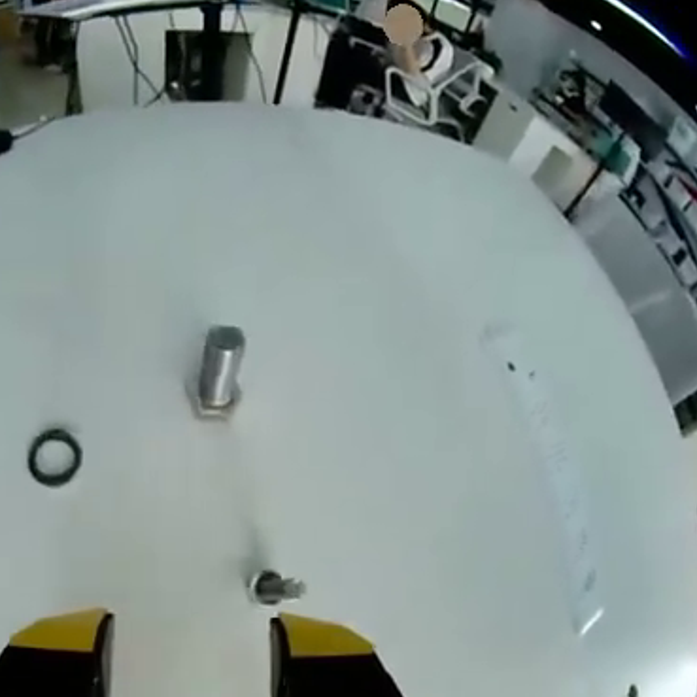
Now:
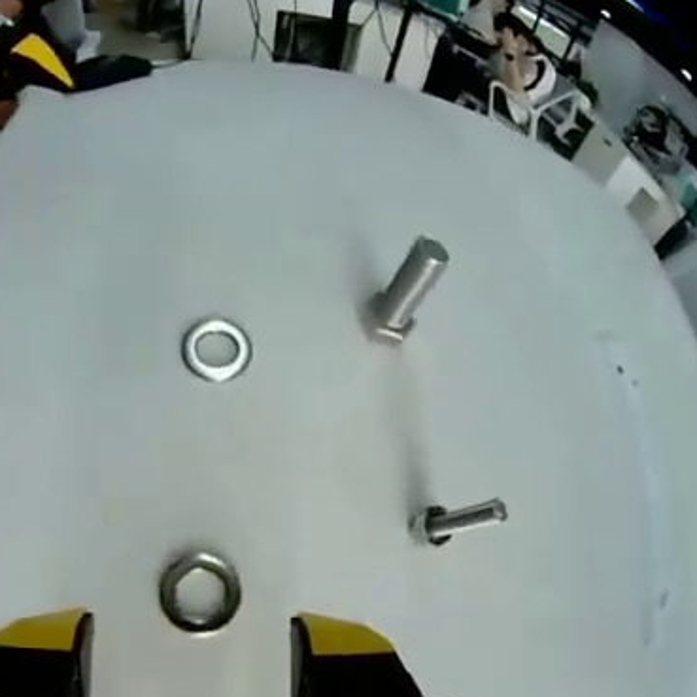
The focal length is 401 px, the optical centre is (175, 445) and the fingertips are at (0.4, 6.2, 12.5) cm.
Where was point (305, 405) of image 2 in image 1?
[134, 496]
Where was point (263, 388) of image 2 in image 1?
[98, 486]
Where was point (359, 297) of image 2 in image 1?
[189, 375]
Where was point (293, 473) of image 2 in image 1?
[129, 558]
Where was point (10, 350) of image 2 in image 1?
out of view
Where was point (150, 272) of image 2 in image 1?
out of view
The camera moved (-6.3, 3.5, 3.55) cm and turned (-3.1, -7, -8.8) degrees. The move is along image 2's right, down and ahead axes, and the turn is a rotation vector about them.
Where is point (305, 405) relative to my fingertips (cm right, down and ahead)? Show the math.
Match in image 1: (134, 496)
Lens distortion: small
With the camera's turn undone = (134, 496) rotated by (3.1, 7, 8.8) degrees = (177, 471)
Disparity in x = 177 - 305 = -128 px
Pixels from centre = 177 - 175 = 2 px
Depth = (focal length × move right - pixels from centre × move ahead) / disparity = (401 × (-6.3) - 2 × 3.55) / (-128) = (-2526.3 - 7.1) / (-128) = -2533.4 / (-128) = 19.8 cm
Right of the camera ≈ 6.6 cm
Down from the camera ≈ -2.1 cm
From the fingertips = (right, down, depth) - fingertips = (6.6, -2.1, 19.8) - (0.4, 6.2, 12.5) = (6.2, -8.3, 7.3) cm
Between the fingers? no
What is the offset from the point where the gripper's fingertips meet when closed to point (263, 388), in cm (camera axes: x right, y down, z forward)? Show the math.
Match in image 1: (98, 486)
Lens distortion: small
With the camera's turn undone = (98, 486) rotated by (3.1, 7, 8.8) degrees = (144, 455)
Disparity in x = 144 - 263 = -119 px
Pixels from centre = 144 - 175 = -31 px
Depth = (focal length × move right - pixels from centre × move ahead) / disparity = (401 × (-6.3) - (-31) × 3.55) / (-119) = (-2526.3 - (-110.05)) / (-119) = -2416.25 / (-119) = 20.3 cm
Right of the camera = (x - centre x) × depth / focal length = (263 - 175) × 20.3 / 401 = 4.5 cm
Down from the camera = (y - centre y) × depth / focal length = (388 - 445) × 20.3 / 401 = -2.9 cm
From the fingertips = (right, down, depth) - fingertips = (4.5, -2.9, 20.3) - (0.4, 6.2, 12.5) = (4.1, -9.1, 7.8) cm
Between the fingers? no
